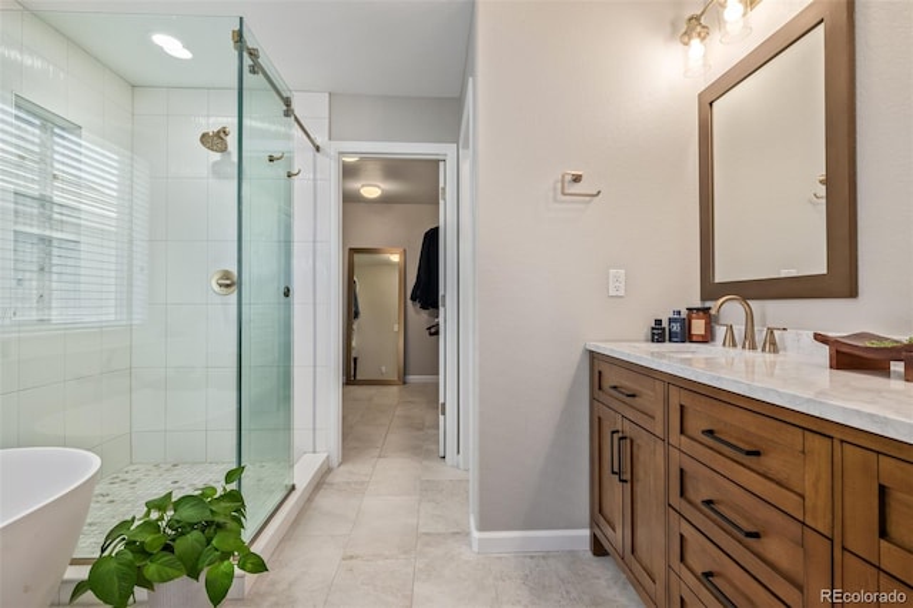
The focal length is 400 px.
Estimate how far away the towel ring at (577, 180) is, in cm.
179.5
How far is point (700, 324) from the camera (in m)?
1.729
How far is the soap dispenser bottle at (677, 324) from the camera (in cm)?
175.3
